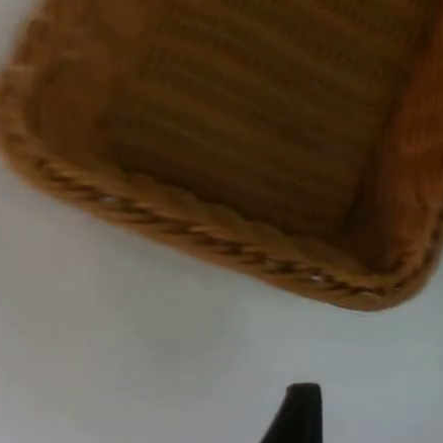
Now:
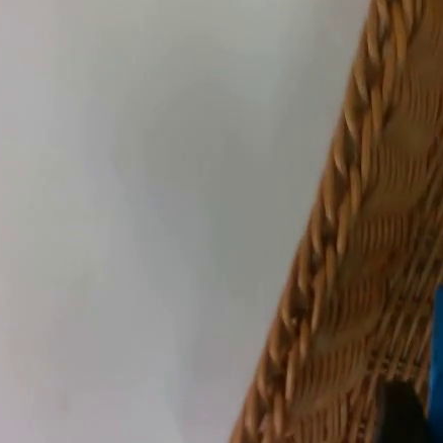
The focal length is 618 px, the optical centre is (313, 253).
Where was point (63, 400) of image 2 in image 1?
out of view
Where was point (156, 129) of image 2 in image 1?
out of view
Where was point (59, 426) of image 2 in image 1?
out of view
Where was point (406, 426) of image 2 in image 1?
on the gripper
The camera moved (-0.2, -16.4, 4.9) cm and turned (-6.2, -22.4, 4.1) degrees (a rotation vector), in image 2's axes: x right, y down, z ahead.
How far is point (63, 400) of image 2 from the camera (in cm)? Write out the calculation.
Match in image 1: out of view, so can't triangulate
Estimated depth ≈ 26.4 cm
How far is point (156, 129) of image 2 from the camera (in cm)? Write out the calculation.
Match in image 1: out of view, so can't triangulate
Estimated depth ≈ 26.4 cm
